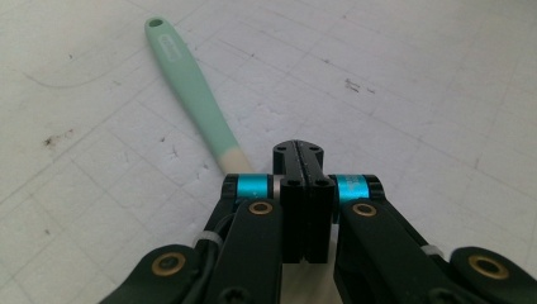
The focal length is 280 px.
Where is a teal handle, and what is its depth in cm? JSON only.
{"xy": [180, 67], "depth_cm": 14.3}
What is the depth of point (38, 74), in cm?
15.0
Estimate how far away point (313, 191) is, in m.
0.07
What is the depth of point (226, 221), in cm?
7.0
